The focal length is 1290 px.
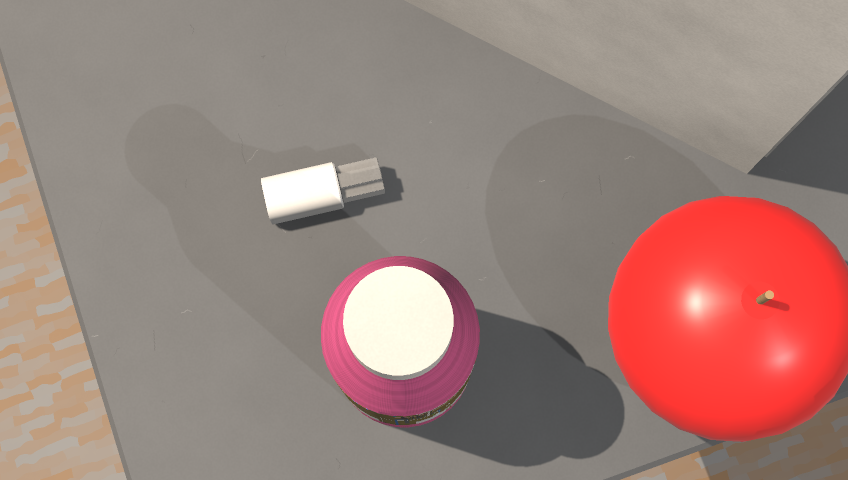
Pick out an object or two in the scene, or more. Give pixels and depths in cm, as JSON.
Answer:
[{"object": "plug", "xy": [320, 189], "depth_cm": 44.0}]

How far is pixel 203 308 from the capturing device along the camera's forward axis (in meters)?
0.446

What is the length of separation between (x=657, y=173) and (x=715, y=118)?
0.038 meters

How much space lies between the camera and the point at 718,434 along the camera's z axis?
15.51 inches

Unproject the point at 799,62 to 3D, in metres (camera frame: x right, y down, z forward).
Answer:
(0.104, -0.049, 0.357)

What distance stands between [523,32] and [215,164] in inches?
4.62

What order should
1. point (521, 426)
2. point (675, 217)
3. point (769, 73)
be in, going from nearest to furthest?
point (769, 73), point (675, 217), point (521, 426)

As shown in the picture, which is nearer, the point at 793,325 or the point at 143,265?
the point at 793,325

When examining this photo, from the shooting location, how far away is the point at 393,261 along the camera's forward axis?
0.378 m

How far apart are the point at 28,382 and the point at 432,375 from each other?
3.466 feet

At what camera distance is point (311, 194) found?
1.443 ft

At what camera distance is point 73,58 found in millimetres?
464

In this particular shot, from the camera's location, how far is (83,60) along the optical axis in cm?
46.4

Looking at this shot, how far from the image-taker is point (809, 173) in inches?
17.94

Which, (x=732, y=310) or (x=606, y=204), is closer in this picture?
(x=732, y=310)

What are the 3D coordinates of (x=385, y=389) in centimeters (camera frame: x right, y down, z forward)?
(-1.1, 4.2, 36.5)

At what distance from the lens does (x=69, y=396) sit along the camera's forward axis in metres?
1.328

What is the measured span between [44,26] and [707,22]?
24.1 centimetres
